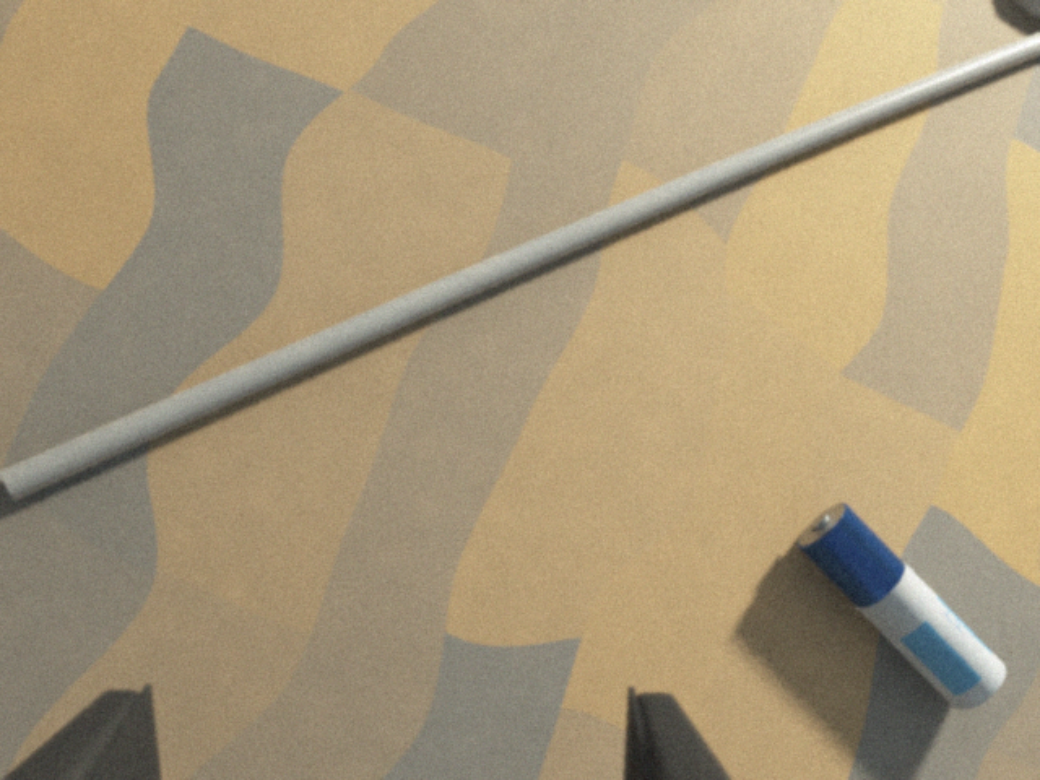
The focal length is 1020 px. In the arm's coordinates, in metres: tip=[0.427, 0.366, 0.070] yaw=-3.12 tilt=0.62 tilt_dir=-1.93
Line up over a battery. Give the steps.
Battery: pixel (902, 606)
Going straight down, the gripper lands at: (308, 710)
Error right in the picture ≈ 0.122 m
Error up in the picture ≈ 0.020 m
Picture right, in the arm's axes = (cos(yaw), sin(yaw)) = (cos(-3.12), sin(-3.12)) = (-1.000, -0.022)
Picture up, in the arm's axes = (-sin(yaw), cos(yaw)) = (0.022, -1.000)
Move = error right × picture right + error up × picture up = 0.122 × (-1.000, -0.022) + 0.020 × (0.022, -1.000) = (-0.122, -0.023) m
New position = tip + move = (0.427, 0.366) + (-0.122, -0.023) = (0.305, 0.343) m
Length of the move = √((-0.122)² + (-0.023)²) = 0.124 m
Lined up before moving (within 0.02 m)? 0.124 ≥ 0.02, so no
